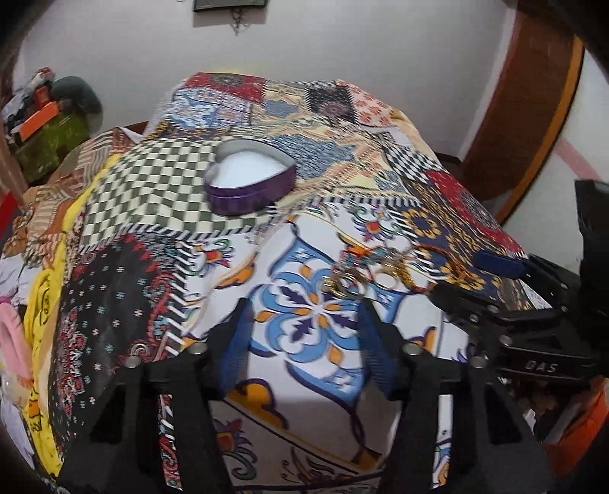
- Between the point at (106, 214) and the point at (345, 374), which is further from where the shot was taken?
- the point at (106, 214)
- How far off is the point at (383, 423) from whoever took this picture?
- 8.2 cm
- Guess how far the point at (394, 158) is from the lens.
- 32.5 cm
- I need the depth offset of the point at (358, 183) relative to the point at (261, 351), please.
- 12.8 cm
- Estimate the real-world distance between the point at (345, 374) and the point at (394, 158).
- 32.2 cm
